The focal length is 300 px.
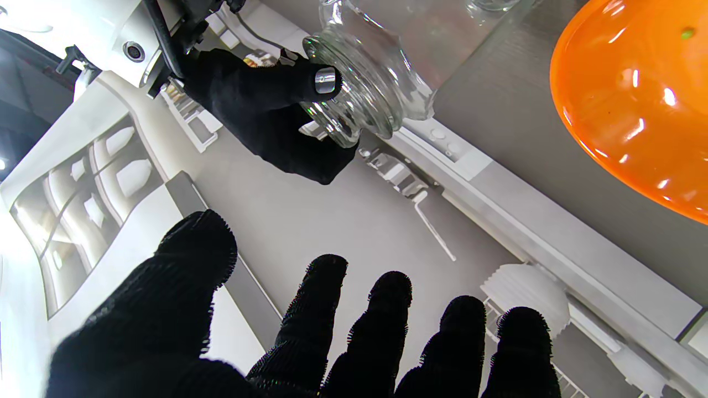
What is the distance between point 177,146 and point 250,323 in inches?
17.92

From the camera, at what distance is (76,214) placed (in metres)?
0.722

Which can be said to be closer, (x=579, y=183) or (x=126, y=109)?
(x=579, y=183)

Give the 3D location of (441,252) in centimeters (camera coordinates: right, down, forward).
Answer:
(14.7, 6.4, 46.6)

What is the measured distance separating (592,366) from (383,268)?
0.951 feet

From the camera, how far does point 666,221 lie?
0.306 meters

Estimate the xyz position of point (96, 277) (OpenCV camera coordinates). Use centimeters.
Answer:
(-55.3, 14.6, 66.6)

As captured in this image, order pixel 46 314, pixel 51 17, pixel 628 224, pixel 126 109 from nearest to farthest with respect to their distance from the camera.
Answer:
pixel 51 17, pixel 628 224, pixel 46 314, pixel 126 109

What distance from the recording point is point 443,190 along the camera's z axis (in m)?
0.507

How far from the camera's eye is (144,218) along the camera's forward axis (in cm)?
63.3

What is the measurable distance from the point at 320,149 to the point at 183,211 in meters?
0.456

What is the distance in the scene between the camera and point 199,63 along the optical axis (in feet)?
0.752

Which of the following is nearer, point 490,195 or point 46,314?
point 490,195

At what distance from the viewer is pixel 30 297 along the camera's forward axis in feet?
2.408

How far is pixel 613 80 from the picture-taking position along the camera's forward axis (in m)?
0.190

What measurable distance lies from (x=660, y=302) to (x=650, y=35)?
0.381 m

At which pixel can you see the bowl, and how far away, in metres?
(636, 100), 0.194 metres

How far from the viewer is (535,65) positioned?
0.919ft
